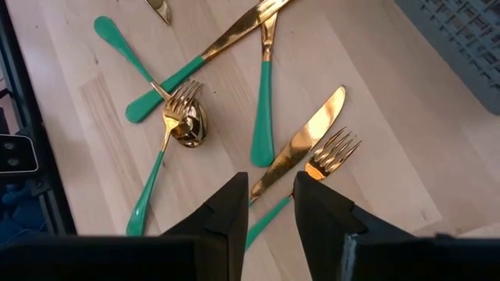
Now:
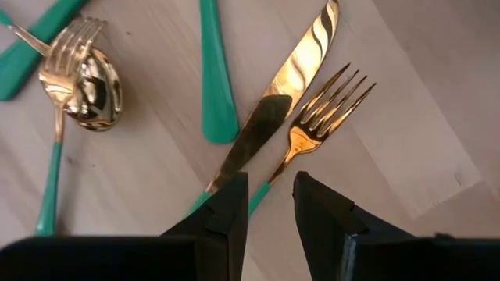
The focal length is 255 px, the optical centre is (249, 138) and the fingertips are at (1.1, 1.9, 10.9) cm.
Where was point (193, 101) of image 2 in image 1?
[247, 138]
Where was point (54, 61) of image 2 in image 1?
[172, 104]
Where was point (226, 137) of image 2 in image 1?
[264, 163]
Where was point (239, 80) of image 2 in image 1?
[278, 128]
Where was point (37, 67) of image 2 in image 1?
[158, 106]
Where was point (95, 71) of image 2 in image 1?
[194, 112]
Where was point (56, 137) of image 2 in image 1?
[162, 148]
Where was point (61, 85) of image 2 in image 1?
[174, 118]
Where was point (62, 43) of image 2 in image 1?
[178, 94]
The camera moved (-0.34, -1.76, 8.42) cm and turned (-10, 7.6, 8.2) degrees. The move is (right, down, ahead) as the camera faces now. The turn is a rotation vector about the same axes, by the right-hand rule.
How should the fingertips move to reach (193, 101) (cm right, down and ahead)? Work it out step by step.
Match in image 1: (247, 138)
Lens distortion: small
Corrected for the turn = (247, 138) rotated by (10, -7.6, -8.2) degrees = (209, 96)
Parallax in x = 209 − 193 = 16 px
Pixels from centre = 209 − 249 = -40 px
Depth = (focal length × move right − pixels from centre × move ahead) / parallax = (255 × (-0.34) − (-40) × 8.42) / 16 = (-86.7 − (-336.8)) / 16 = 250.1 / 16 = 15.6 cm
Right of the camera = (x − centre x) × depth / focal length = (193 − 249) × 15.6 / 255 = -3.4 cm
Down from the camera = (y − centre y) × depth / focal length = (101 − 138) × 15.6 / 255 = -2.3 cm
Offset = (right, down, depth) − fingertips = (-3.4, -2.3, 15.6) − (1.1, 1.9, 10.9) = (-4.5, -4.2, 4.7) cm
Would the fingertips close on that exact spot? no
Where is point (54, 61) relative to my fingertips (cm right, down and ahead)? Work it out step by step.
Match in image 1: (172, 104)
Lens distortion: small
Corrected for the turn = (172, 104) rotated by (10, -7.6, -8.2) degrees = (122, 69)
Parallax in x = 122 − 54 = 68 px
Pixels from centre = 122 − 249 = -127 px
Depth = (focal length × move right − pixels from centre × move ahead) / parallax = (255 × (-0.34) − (-127) × 8.42) / 68 = (-86.7 − (-1069.34)) / 68 = 982.64 / 68 = 14.5 cm
Right of the camera = (x − centre x) × depth / focal length = (54 − 249) × 14.5 / 255 = -11.1 cm
Down from the camera = (y − centre y) × depth / focal length = (61 − 138) × 14.5 / 255 = -4.4 cm
Offset = (right, down, depth) − fingertips = (-11.1, -4.4, 14.5) − (1.1, 1.9, 10.9) = (-12.2, -6.3, 3.6) cm
Would the fingertips close on that exact spot? no
